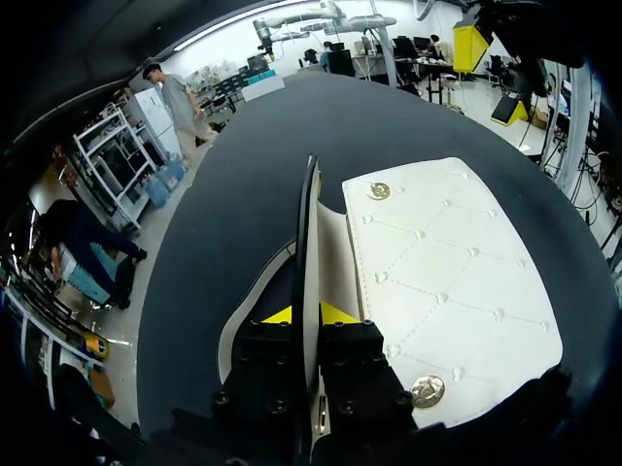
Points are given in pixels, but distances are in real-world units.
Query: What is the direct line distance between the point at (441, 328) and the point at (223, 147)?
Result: about 712 mm
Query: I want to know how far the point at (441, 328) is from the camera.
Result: about 115 mm
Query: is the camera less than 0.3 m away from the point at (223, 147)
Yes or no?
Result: no
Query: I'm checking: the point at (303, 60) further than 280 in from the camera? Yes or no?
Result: no
